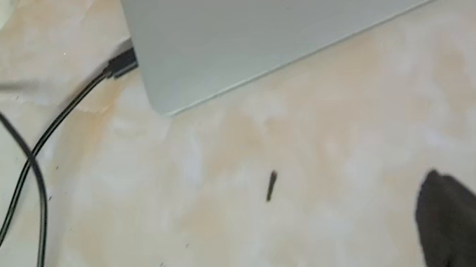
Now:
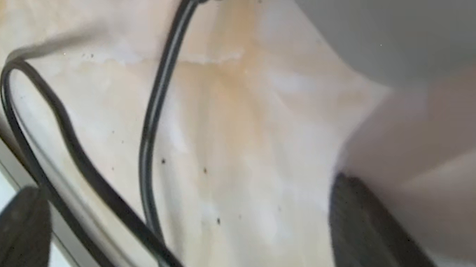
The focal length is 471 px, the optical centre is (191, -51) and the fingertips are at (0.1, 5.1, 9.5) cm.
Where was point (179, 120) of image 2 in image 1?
[56, 139]
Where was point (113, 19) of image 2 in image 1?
[44, 81]
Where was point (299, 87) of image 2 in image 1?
[125, 126]
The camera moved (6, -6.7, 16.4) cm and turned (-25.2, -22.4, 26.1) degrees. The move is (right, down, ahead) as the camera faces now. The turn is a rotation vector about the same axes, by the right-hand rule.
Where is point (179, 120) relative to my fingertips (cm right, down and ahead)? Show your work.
In image 1: (56, 139)
Lens distortion: small
Without the rotation = (56, 139) rotated by (25.2, 22.4, -26.1) degrees = (287, -79)
Parallax in y = -79 - 120 = -199 px
Pixels from centre = -79 - (-51) = -28 px
Depth = (focal length * move down - pixels from centre * move ahead) / parallax = (471 * (-6.7) - (-28) * 16.4) / (-199) = (-3155.7 - (-459.2)) / (-199) = -2696.5 / (-199) = 13.6 cm
Right of the camera ≈ -0.3 cm
Down from the camera ≈ 4.6 cm
From the fingertips = (right, down, depth) - fingertips = (-0.3, 4.6, 13.6) - (0.1, 5.1, 9.5) = (-0.4, -0.5, 4.1) cm
Is that point where the fingertips would close? no
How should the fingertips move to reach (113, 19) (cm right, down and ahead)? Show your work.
In image 1: (44, 81)
Lens distortion: small
Without the rotation = (44, 81) rotated by (25.2, 22.4, -26.1) degrees = (253, -120)
Parallax in x = 253 - 113 = 140 px
Pixels from centre = 253 - 191 = 62 px
Depth = (focal length * move right - pixels from centre * move ahead) / parallax = (471 * 6 - 62 * 16.4) / 140 = (2826 - 1016.8) / 140 = 1809.2 / 140 = 12.9 cm
Right of the camera = (x - centre x) * depth / focal length = (113 - 191) * 12.9 / 471 = -2.1 cm
Down from the camera = (y - centre y) * depth / focal length = (19 - (-51)) * 12.9 / 471 = 1.9 cm
From the fingertips = (right, down, depth) - fingertips = (-2.1, 1.9, 12.9) - (0.1, 5.1, 9.5) = (-2.2, -3.2, 3.4) cm
Is that point where the fingertips would close? no
